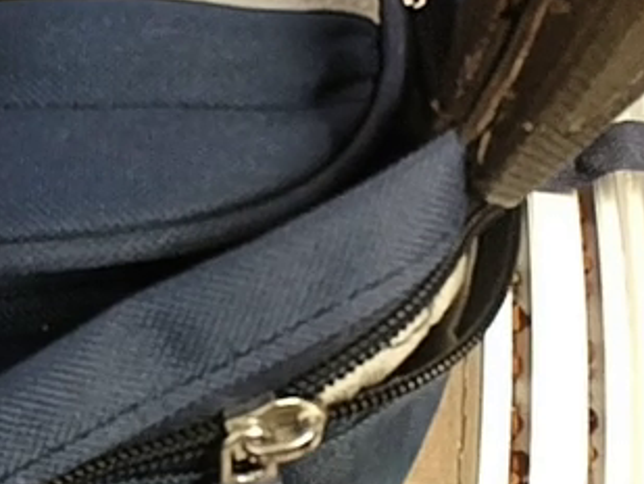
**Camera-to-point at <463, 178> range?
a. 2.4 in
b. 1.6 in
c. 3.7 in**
c

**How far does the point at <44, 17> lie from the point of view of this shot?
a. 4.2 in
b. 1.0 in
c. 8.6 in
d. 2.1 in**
a

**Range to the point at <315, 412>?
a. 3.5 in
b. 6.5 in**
a

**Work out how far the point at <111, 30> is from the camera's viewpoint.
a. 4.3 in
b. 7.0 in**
a

